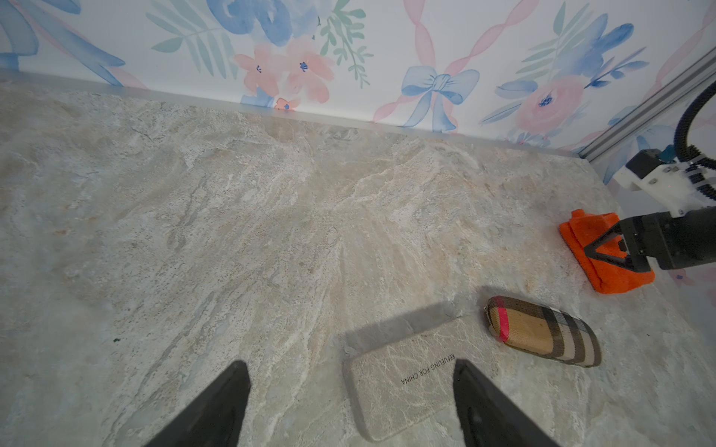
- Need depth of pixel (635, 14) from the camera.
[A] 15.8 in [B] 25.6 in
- [A]
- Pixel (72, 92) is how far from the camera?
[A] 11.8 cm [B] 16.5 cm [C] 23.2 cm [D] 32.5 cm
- [D]
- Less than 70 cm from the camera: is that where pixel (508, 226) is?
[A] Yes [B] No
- [A]
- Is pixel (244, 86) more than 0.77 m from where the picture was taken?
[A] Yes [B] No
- [B]
